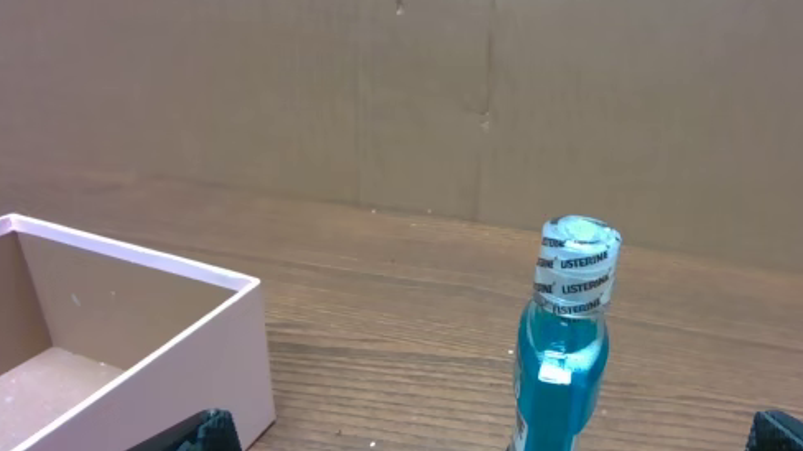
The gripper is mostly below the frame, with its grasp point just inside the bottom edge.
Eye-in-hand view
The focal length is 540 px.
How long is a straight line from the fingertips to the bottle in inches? 4.5 inches
